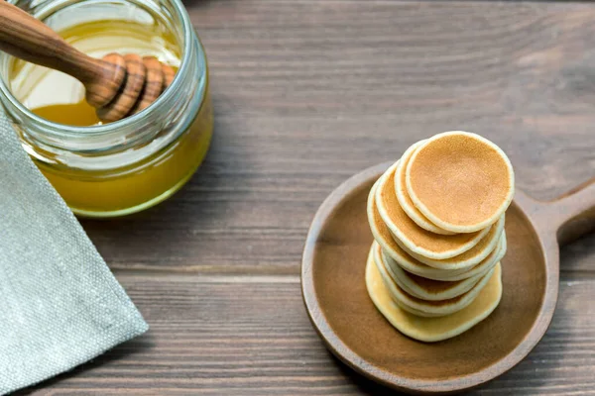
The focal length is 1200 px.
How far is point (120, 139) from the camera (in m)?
0.486
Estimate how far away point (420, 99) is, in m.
0.563
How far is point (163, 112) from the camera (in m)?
0.488
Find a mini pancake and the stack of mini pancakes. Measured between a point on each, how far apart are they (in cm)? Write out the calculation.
Mini pancake: pixel (432, 324), depth ≈ 50.4 cm
Stack of mini pancakes: pixel (439, 235), depth ≈ 45.4 cm
Gap across the image ≈ 3.9 cm
Depth gap = 50.4 − 45.4 = 5.0 cm
Distance = √(gap across the image² + depth gap²) = √(3.9² + 5.0²) = 6.3 cm
